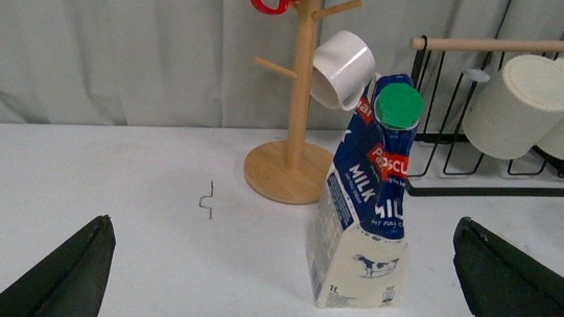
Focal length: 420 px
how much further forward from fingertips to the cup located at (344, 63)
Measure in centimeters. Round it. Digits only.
37
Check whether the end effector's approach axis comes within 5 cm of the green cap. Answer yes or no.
No
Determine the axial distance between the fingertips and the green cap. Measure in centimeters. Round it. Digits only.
18
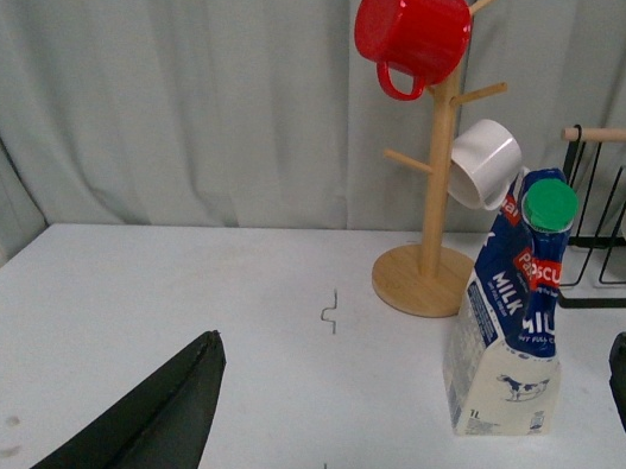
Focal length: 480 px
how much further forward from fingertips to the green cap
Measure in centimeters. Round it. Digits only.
17
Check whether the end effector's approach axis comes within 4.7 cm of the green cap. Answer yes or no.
No
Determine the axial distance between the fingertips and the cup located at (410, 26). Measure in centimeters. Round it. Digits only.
30
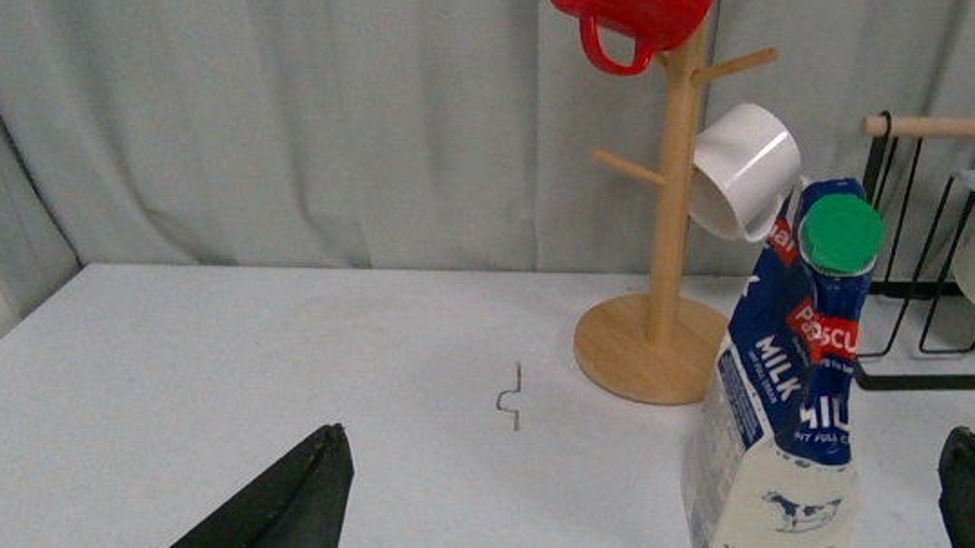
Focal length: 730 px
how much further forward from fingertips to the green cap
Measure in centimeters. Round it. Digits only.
18
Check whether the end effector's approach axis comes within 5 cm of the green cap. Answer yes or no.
No
